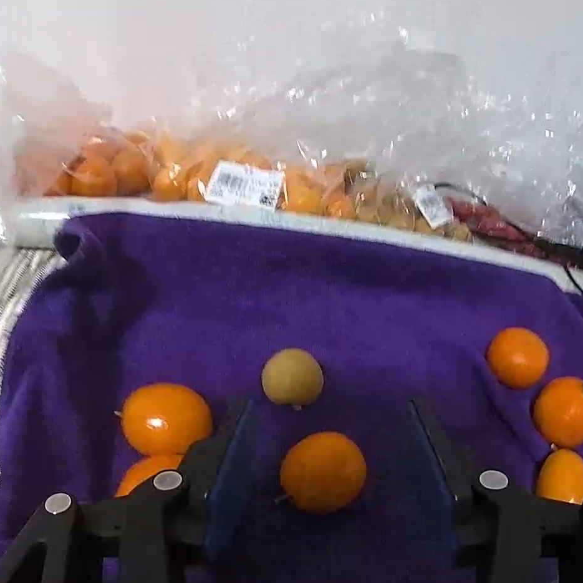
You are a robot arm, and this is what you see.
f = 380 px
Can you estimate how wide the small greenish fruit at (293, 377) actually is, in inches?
~1.1 in
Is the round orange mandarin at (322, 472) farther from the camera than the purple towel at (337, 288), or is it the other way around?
the purple towel
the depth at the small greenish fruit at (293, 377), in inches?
~6.5 in
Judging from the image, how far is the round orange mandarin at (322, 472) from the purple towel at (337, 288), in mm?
~132 mm
